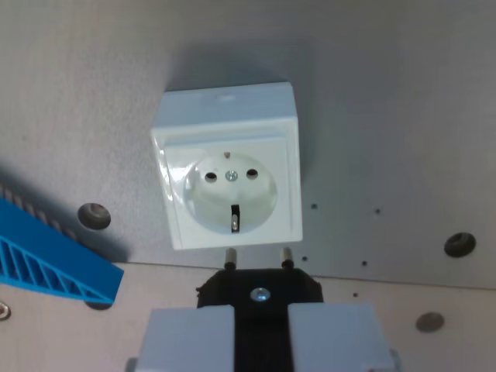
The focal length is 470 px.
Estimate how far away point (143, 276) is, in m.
0.29
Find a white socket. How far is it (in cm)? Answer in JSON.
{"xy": [226, 141], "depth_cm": 19.2}
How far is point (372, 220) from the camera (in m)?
0.27
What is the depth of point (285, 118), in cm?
19.1
